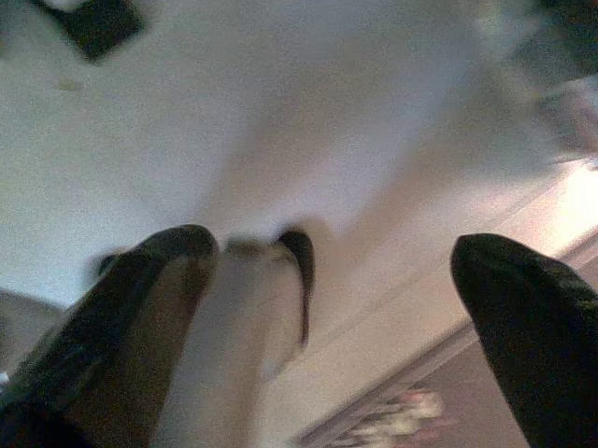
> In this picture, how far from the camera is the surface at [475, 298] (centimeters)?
about 9.0 centimetres
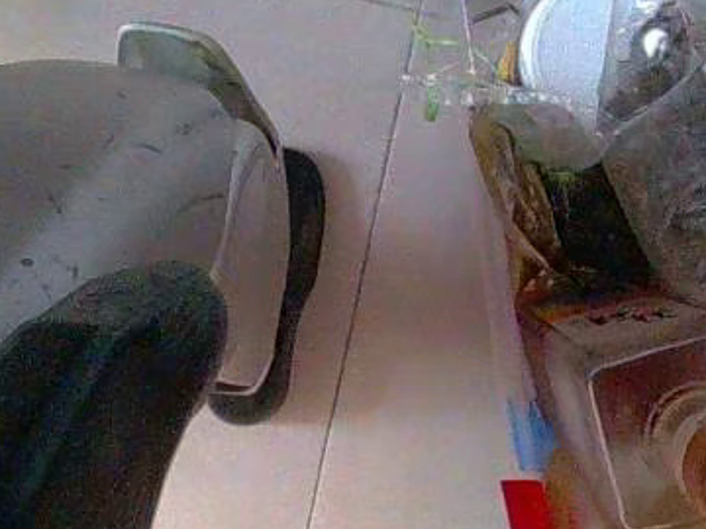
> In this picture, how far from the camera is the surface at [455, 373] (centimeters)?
about 60.5 centimetres
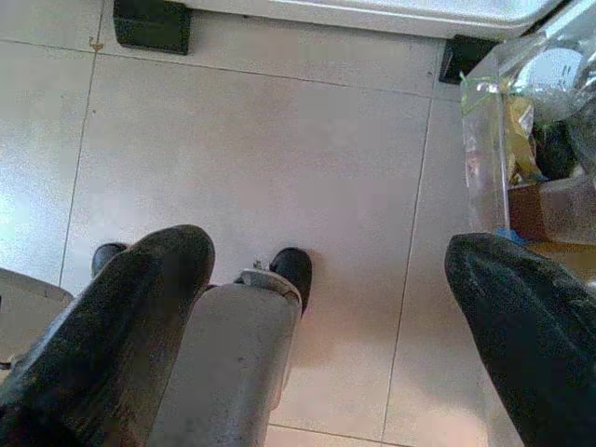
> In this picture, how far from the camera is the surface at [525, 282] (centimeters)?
about 7.1 centimetres
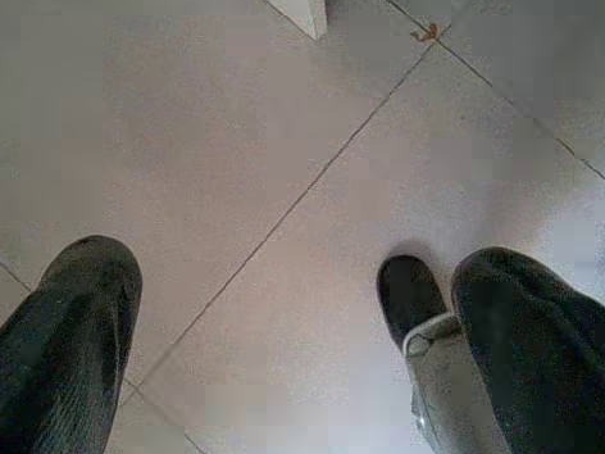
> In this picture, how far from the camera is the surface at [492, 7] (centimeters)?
about 57.7 centimetres
